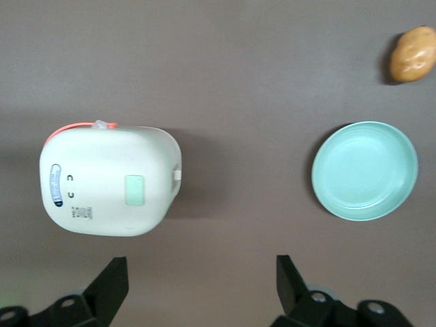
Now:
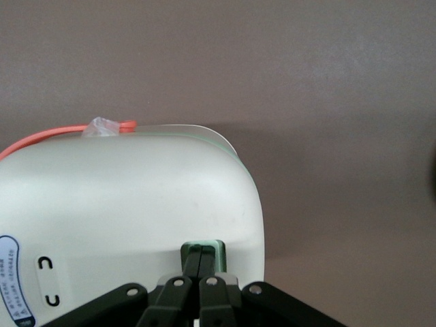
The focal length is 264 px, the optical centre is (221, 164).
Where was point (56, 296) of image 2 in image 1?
[72, 193]
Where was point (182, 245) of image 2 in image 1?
[126, 175]
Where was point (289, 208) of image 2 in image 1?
[214, 184]
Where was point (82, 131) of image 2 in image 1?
[92, 125]
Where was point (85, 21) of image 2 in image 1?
[102, 63]
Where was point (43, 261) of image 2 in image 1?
[69, 177]
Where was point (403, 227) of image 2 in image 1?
[287, 205]
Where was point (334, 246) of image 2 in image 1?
[242, 213]
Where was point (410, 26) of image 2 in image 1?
[289, 81]
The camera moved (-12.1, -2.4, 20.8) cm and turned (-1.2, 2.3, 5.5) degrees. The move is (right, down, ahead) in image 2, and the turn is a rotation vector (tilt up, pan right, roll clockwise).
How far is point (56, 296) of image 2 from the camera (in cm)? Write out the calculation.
Same point in image 1: (72, 193)
Lens distortion: small
Without the rotation = (72, 193) rotated by (1.2, -2.3, -5.5) degrees = (61, 203)
Disparity in y = 203 − 296 = -93 px
Pixels from centre = 203 − 164 = 39 px
Depth = (focal length × move down − pixels from centre × move ahead) / disparity = (264 × (-2.4) − 39 × 20.8) / (-93) = (-633.6 − 811.2) / (-93) = -1444.8 / (-93) = 15.5 cm
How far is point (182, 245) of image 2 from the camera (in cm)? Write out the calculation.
Same point in image 1: (126, 175)
Lens distortion: small
Without the rotation = (126, 175) rotated by (1.2, -2.3, -5.5) degrees = (115, 179)
Disparity in x = 115 − 182 = -67 px
Pixels from centre = 115 − 221 = -106 px
Depth = (focal length × move right − pixels from centre × move ahead) / disparity = (264 × (-12.1) − (-106) × 20.8) / (-67) = (-3194.4 − (-2204.8)) / (-67) = -989.6 / (-67) = 14.8 cm
